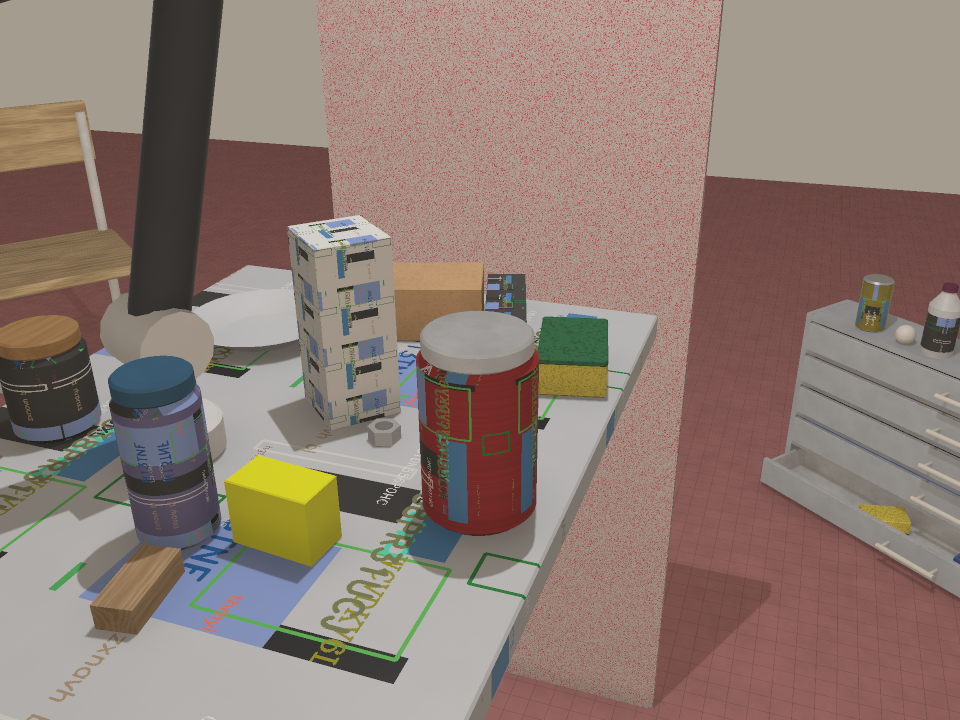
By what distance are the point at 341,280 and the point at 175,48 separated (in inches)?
8.62

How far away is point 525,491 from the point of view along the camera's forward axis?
671 millimetres

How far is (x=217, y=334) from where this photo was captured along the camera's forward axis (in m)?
1.00

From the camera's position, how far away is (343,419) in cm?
82.0

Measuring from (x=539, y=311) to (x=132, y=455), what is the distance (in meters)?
0.56

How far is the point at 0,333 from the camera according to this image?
0.78 meters

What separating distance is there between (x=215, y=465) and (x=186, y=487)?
12.9 centimetres

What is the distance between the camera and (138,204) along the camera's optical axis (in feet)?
2.29

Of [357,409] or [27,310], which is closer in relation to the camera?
[357,409]

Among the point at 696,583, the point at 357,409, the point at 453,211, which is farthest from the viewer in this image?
the point at 696,583

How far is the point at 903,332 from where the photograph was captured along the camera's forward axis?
2.00 m

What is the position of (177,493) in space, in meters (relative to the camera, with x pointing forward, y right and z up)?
(0.638, -0.214, -0.094)

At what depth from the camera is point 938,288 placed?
11.623ft

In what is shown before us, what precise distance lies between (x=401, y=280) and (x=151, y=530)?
1.405 feet

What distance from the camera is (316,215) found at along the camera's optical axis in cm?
452.8

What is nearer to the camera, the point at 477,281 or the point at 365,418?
the point at 365,418

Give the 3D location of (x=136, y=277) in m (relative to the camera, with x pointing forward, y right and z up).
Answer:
(0.709, -0.270, 0.065)
